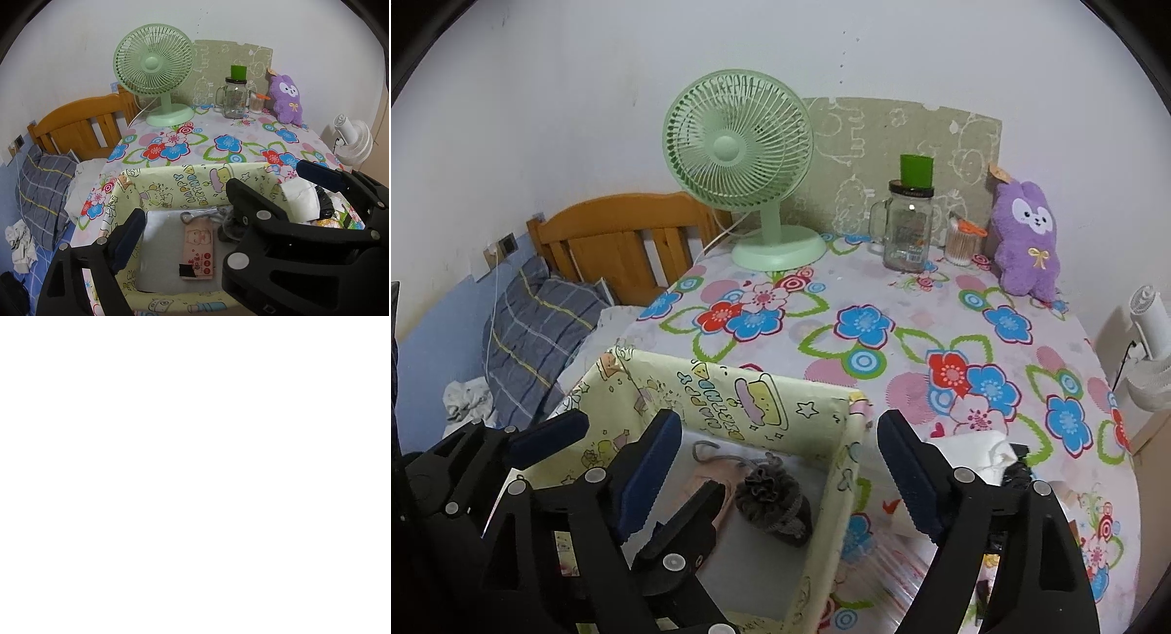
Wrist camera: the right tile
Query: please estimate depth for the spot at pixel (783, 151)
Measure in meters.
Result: 0.331 meters
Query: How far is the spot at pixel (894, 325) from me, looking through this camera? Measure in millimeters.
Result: 351 millimeters
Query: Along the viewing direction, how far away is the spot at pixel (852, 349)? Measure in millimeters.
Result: 330 millimeters
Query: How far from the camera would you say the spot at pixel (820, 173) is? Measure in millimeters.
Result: 525 millimeters
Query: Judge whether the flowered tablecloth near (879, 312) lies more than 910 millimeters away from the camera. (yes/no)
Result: No
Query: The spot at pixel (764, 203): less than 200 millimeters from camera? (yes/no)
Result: No
